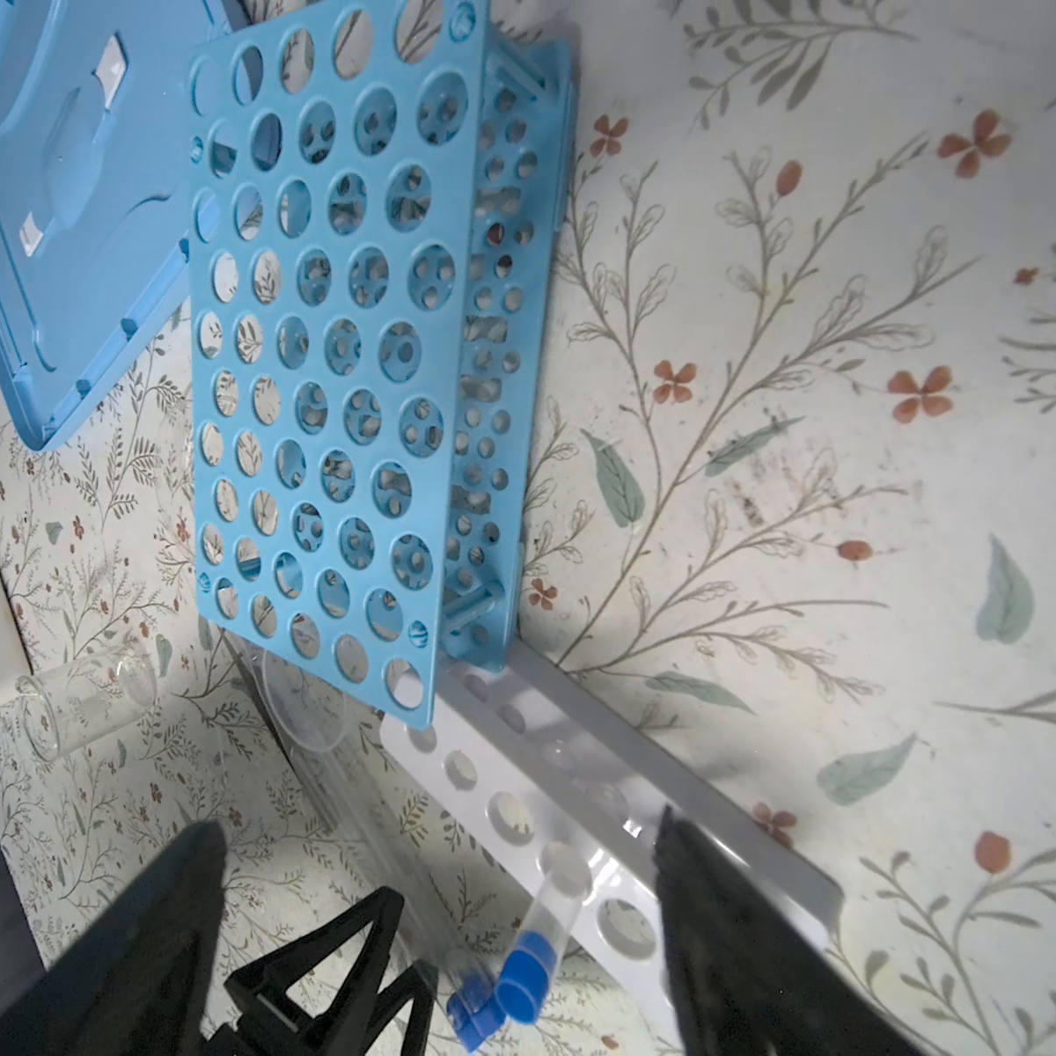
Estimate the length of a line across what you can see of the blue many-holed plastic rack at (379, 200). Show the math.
Physical size ≈ 13.1 cm
Edges: (197, 363), (537, 364)
Size in pixels = √((537 − 197)² + (364 − 363)²) = 340 px
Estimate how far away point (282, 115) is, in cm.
18.9
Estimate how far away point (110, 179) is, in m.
0.34
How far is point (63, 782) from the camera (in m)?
0.57
